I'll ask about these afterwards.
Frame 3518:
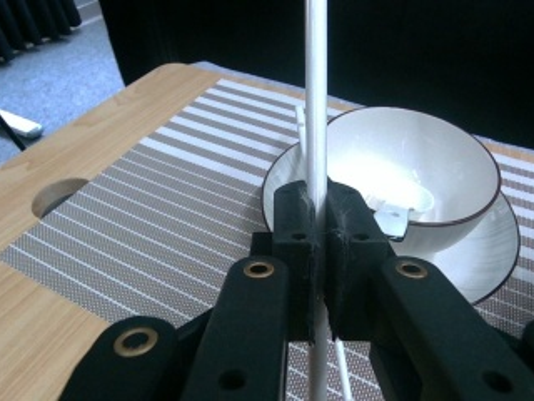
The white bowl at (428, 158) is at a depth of 26 centimetres.
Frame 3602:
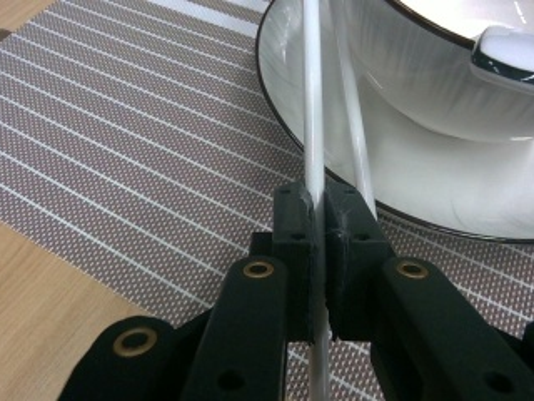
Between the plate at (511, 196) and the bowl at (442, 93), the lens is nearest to the bowl.
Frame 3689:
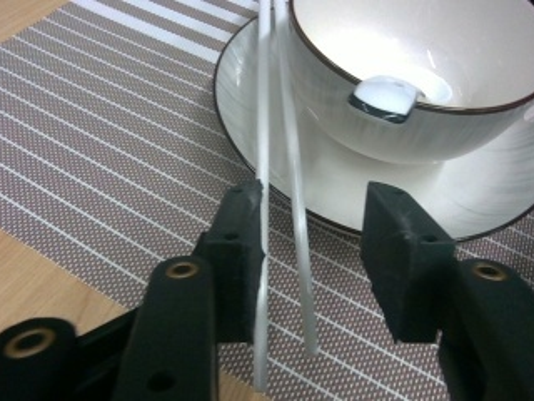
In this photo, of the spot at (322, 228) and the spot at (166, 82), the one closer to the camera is the spot at (322, 228).
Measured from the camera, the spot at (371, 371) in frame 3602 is 12 centimetres away.
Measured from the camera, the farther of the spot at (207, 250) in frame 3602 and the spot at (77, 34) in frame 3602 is the spot at (77, 34) in frame 3602.
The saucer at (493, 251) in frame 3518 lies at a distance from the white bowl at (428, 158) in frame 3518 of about 8 centimetres.
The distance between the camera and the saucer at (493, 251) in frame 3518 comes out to 24 centimetres.
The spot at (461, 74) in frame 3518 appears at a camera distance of 104 centimetres.
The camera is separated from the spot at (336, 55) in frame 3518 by 118 centimetres.
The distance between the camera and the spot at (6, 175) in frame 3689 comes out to 19 centimetres.
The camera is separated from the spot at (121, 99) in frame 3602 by 19 centimetres.
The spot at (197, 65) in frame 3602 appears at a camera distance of 20 centimetres.
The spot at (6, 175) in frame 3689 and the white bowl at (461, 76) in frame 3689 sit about 24 centimetres from each other.
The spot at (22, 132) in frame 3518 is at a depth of 136 centimetres.
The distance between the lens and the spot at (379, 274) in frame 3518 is 7 centimetres.
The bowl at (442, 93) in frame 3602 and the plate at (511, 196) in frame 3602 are 6 centimetres apart.
